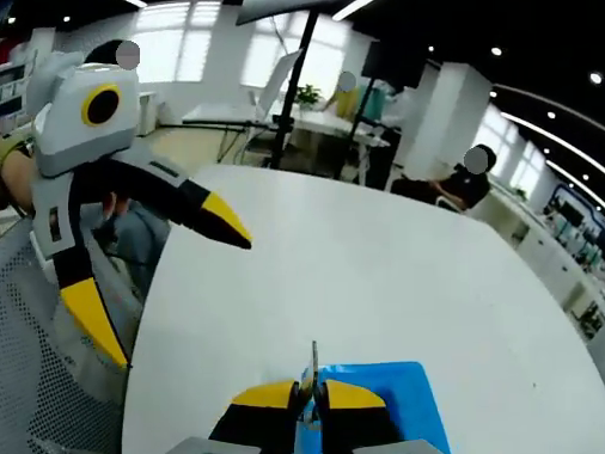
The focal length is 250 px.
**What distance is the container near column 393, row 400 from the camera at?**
20 cm

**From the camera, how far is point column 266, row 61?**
327 cm

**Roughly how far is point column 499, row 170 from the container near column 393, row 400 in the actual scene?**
582 cm

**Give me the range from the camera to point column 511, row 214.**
255 cm

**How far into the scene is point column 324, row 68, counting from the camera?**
341 cm

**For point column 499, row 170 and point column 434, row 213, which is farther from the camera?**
point column 499, row 170

